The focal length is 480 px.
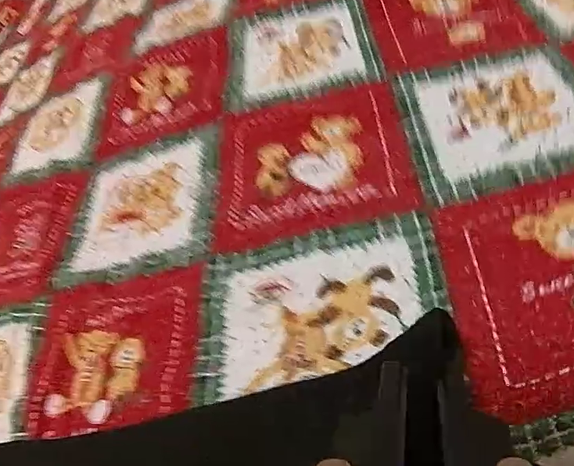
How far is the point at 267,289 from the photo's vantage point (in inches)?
7.74

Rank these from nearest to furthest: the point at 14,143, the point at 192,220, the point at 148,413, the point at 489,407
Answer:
1. the point at 489,407
2. the point at 148,413
3. the point at 192,220
4. the point at 14,143

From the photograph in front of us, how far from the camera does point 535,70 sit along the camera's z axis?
0.737ft

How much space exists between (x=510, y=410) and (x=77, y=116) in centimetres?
34.7

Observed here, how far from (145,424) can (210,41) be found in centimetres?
26.8

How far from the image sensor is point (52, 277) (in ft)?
0.822

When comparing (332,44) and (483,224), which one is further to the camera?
(332,44)

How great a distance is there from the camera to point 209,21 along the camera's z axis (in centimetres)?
35.7

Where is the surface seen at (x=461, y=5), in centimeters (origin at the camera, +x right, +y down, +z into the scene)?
(10.8, -15.3, 27.9)

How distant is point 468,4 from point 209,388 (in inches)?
10.87

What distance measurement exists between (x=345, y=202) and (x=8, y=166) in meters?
0.292

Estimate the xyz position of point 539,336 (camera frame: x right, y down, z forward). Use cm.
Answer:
(8.2, 3.5, 14.0)

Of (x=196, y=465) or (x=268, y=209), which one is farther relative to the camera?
(x=268, y=209)

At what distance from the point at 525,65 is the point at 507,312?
0.507ft

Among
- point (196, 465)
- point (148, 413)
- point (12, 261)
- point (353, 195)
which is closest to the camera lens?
point (196, 465)

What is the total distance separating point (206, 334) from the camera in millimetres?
192

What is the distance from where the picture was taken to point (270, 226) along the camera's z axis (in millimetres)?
221

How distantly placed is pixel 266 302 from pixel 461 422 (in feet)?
0.362

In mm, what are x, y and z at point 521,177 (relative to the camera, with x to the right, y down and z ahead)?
(99, -25, 187)

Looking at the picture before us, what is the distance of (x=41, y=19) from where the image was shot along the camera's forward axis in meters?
0.544

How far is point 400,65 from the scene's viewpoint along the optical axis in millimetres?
261

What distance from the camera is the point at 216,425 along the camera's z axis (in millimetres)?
161

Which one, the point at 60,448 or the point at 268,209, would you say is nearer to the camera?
the point at 60,448
